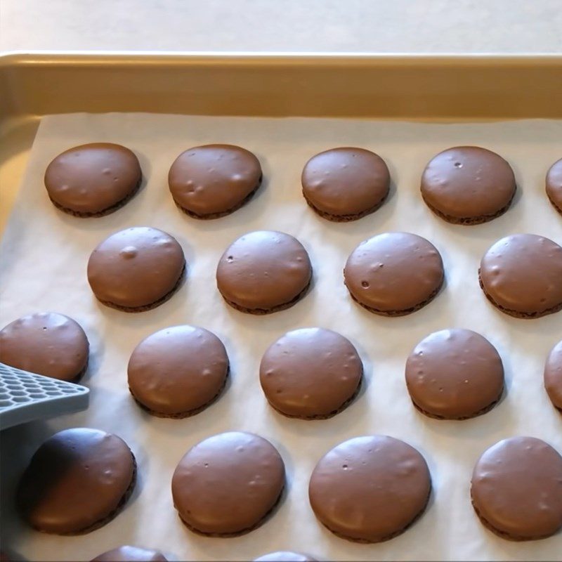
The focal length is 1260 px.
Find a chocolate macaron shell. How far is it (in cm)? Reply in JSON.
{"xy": [370, 487], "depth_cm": 45.9}
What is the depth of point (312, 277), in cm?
53.1
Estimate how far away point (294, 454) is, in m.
0.479
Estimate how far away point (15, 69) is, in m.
0.579
